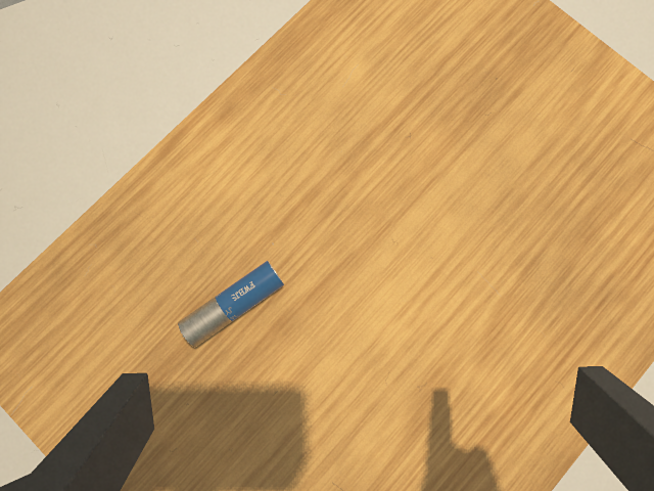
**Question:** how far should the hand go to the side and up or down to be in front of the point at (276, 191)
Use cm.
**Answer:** left: 3.3 cm and up: 3.4 cm

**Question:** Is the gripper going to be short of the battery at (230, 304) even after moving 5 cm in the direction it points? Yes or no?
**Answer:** yes

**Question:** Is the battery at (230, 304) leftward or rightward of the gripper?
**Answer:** left

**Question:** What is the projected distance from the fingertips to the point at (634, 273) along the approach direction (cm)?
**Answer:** 10.7 cm

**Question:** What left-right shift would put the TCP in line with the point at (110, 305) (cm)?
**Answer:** left: 11.2 cm

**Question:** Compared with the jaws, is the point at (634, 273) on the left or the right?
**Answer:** right

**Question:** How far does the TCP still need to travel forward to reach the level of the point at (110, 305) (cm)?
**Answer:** 10.4 cm

